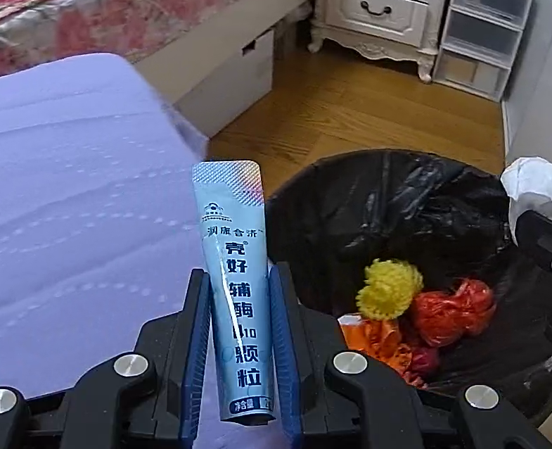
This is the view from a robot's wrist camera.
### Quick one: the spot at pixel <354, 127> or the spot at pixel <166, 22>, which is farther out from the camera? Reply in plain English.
The spot at pixel <354, 127>.

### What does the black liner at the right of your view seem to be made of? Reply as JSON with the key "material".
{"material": "plastic"}

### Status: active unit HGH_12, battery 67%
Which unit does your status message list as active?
HGH_12

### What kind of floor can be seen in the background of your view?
The floor in the background looks like brown wood.

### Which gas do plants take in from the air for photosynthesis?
Plants take in carbon dioxide for photosynthesis.

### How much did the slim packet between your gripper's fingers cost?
I can't tell what the packet cost from this photo.

